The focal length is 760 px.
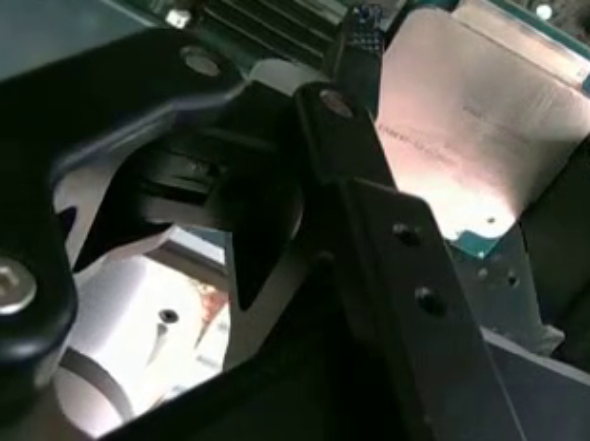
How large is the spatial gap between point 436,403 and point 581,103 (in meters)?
0.087

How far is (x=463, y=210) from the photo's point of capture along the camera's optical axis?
0.152 m

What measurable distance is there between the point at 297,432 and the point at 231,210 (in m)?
0.046

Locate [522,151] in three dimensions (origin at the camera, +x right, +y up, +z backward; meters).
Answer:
(0.044, 0.013, -0.142)

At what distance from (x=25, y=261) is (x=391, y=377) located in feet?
0.112

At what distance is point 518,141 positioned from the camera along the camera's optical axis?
141 mm

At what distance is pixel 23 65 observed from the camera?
316 millimetres

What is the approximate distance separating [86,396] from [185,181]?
36.3 cm

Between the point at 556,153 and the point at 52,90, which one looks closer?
the point at 52,90

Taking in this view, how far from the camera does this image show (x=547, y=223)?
0.142 metres

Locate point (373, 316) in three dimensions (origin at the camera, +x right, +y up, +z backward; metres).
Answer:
(0.008, -0.009, -0.075)

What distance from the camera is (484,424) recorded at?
66 mm

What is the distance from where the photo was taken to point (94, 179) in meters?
0.091

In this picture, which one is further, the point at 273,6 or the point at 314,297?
the point at 273,6

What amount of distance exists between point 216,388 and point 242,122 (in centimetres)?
4.6

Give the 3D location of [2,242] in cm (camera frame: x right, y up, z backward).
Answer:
(-2.6, -0.2, -7.2)

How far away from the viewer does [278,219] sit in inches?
4.15

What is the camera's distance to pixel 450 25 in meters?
0.129

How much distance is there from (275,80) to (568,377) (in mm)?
62

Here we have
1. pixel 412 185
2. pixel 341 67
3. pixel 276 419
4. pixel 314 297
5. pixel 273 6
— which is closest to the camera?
pixel 276 419

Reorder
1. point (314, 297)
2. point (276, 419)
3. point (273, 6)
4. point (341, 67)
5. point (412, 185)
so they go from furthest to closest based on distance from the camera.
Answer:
1. point (273, 6)
2. point (412, 185)
3. point (341, 67)
4. point (314, 297)
5. point (276, 419)

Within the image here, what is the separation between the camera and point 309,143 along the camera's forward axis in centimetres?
9.8
